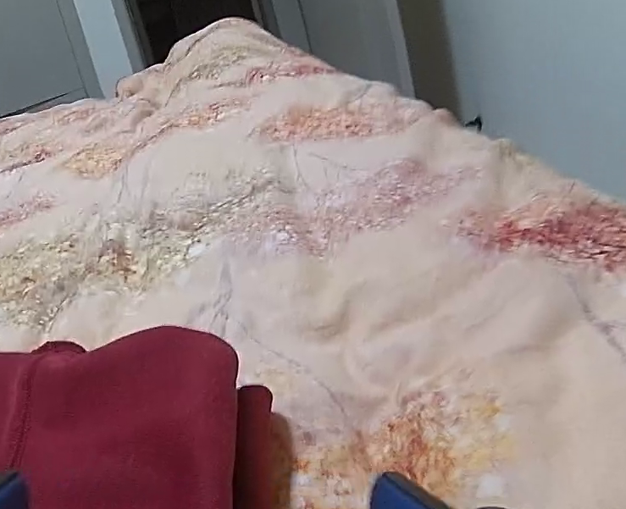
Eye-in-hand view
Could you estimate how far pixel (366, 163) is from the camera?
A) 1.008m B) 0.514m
B)
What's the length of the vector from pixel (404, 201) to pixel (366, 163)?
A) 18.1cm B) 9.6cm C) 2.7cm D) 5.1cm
B)
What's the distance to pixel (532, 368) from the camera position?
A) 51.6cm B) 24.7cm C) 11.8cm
B)
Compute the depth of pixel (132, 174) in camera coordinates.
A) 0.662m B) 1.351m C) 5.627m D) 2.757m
A)
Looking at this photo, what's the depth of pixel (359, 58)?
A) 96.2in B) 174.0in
A)
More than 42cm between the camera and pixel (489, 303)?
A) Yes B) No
B)
